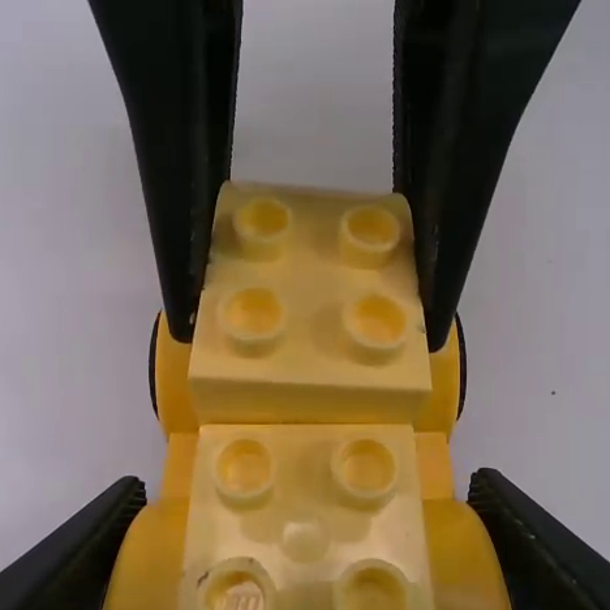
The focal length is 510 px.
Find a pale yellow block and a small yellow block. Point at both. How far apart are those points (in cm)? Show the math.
Pale yellow block: pixel (309, 331), depth ≈ 7.7 cm
Small yellow block: pixel (306, 522), depth ≈ 7.0 cm
Gap across the image ≈ 2.6 cm
Depth gap = 7.7 - 7.0 = 0.7 cm
Straight-line distance = sqrt(gap across the image^2 + depth gap^2) = sqrt(2.6^2 + 0.7^2) = 2.7 cm
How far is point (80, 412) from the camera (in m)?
0.122
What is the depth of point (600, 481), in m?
0.109
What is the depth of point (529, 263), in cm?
14.4
